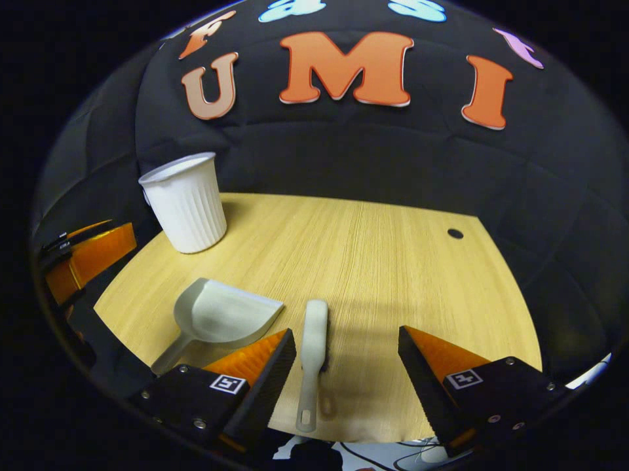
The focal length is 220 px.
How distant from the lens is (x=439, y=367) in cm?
6.6

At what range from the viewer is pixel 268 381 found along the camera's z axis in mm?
75

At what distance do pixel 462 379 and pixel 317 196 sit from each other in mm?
533

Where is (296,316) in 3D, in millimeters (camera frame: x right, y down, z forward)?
(-25, 118, 259)

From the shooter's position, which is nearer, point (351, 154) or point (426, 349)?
point (426, 349)

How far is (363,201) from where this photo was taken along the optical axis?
1.751 ft

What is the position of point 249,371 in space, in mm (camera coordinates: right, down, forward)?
(-32, 69, 76)

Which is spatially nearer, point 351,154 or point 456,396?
point 456,396

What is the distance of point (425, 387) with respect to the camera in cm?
6.3

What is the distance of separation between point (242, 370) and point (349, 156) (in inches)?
18.56

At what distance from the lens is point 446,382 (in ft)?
0.169

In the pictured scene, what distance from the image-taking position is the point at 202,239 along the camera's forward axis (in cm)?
36.8

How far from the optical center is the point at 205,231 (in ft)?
1.199

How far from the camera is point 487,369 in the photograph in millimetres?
48

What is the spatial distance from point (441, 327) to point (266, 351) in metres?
0.243

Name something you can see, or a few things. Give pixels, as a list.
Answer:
- broom [314,356]
- dustpan [223,316]

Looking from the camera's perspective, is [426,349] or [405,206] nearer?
[426,349]

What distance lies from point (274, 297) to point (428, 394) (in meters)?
0.255
